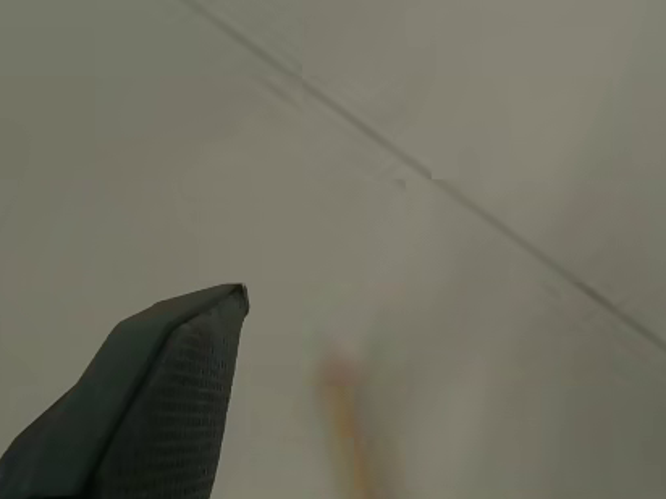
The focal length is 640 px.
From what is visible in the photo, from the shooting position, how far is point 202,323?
86 mm

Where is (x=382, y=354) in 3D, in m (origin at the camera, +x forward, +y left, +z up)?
(0.198, -0.015, -0.033)

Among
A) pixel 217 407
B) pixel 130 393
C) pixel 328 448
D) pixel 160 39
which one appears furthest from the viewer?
pixel 160 39

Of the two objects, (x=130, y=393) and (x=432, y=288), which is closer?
(x=130, y=393)

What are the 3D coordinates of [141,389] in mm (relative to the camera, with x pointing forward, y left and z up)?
(68, 20, -15)

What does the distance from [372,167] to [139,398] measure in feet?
0.563

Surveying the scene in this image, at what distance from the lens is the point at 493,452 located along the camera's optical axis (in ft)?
0.615

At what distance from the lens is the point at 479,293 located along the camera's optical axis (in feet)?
0.697

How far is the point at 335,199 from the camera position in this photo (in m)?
0.222

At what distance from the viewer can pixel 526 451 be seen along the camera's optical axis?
0.617 feet

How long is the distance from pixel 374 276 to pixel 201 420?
5.15 inches

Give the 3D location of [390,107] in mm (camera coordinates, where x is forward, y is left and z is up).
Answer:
(240, -22, 53)

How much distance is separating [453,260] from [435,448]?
64 millimetres

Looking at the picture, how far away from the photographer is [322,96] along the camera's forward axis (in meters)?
0.239

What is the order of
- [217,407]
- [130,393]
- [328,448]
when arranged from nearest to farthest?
[130,393]
[217,407]
[328,448]

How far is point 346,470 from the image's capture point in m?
0.182

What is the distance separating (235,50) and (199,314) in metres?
0.178

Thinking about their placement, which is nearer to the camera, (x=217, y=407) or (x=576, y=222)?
(x=217, y=407)

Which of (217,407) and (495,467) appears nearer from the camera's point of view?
(217,407)

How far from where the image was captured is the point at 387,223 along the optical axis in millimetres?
220

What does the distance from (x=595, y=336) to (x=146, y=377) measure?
17.7cm

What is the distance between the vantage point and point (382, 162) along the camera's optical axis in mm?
231
